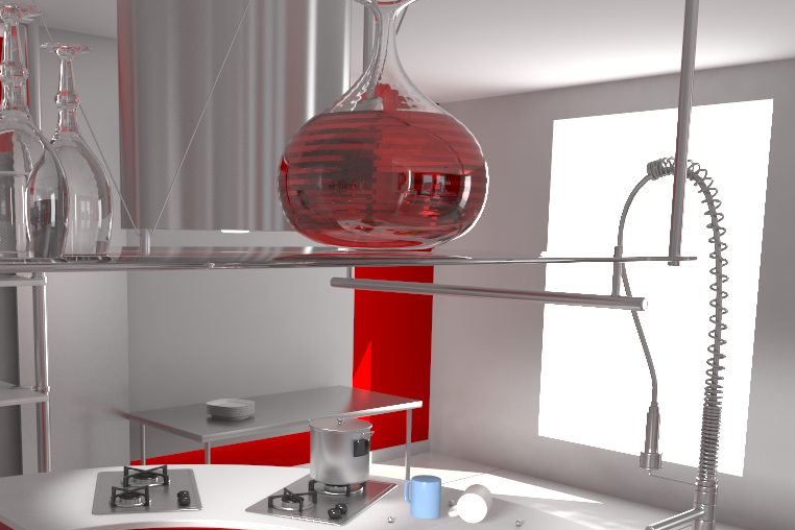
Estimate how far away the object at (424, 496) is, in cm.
249.2
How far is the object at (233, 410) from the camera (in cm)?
490.6
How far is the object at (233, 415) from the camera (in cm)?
490.8
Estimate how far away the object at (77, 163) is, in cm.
65.2
